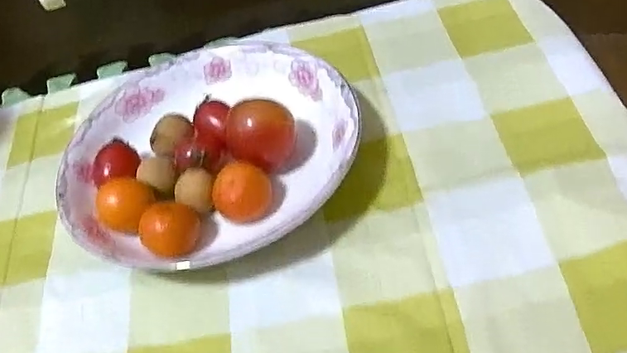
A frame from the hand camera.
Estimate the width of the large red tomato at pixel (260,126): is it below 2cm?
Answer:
nope
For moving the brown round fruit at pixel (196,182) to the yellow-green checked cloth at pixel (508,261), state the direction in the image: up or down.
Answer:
down
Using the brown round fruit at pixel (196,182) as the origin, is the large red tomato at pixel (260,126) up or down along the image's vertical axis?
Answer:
up
